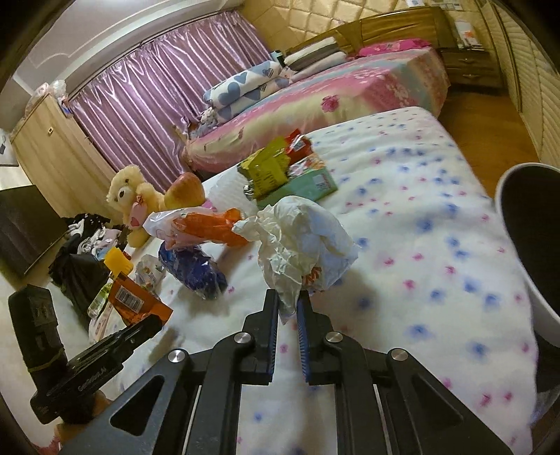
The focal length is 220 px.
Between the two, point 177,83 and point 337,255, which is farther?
point 177,83

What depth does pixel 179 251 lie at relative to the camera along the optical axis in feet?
0.703

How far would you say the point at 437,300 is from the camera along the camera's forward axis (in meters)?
0.100

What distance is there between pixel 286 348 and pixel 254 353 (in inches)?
2.63

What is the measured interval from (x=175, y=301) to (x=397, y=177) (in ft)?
0.934

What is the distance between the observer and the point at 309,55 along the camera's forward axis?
1.355m

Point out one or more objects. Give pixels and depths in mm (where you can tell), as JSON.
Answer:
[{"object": "white bin", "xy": [525, 245]}, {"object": "crumpled white plastic bag", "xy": [301, 242], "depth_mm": 112}]

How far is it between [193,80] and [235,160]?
76.78 inches

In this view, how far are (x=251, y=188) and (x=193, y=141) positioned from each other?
80.08 inches

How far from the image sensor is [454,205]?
0.401 feet

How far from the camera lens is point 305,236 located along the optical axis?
111 millimetres

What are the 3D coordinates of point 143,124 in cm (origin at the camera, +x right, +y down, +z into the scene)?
(-161.9, -132.9, 181.9)

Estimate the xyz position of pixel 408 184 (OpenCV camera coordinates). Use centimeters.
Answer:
(11.4, -5.2, 17.1)

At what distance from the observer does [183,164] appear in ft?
7.330

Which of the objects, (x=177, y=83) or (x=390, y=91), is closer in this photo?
(x=390, y=91)

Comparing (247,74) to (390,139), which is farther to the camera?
(247,74)

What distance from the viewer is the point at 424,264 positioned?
4.70 inches

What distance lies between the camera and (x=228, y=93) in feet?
4.574
